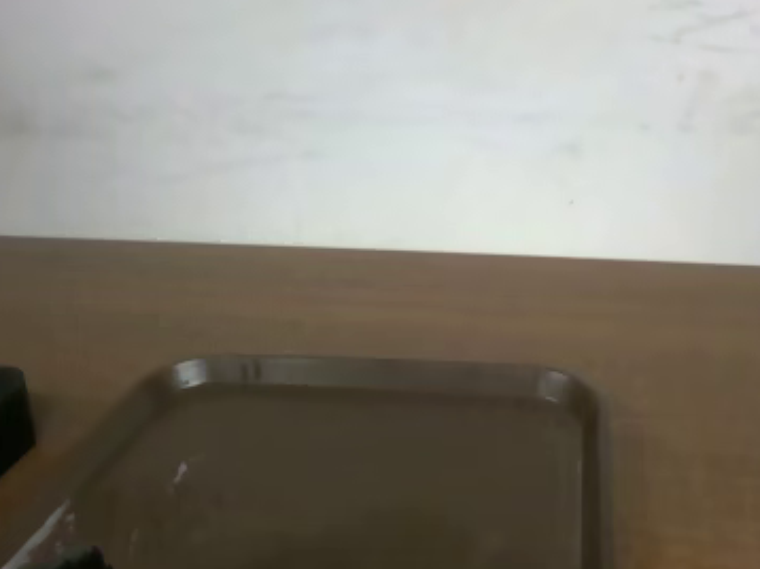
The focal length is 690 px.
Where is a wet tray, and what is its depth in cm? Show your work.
Pixel: (342, 510)
Endpoints: (37, 533), (606, 537)
Span in pixels = sqrt((606 - 37)^2 + (537 - 533)^2) = 569 px
True span ≈ 28.8 cm
Depth = focal length * true span / span in pixels = 690 * 28.8 / 569 = 34.9 cm
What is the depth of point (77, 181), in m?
0.729
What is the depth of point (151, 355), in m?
0.518
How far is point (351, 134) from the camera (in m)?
0.631
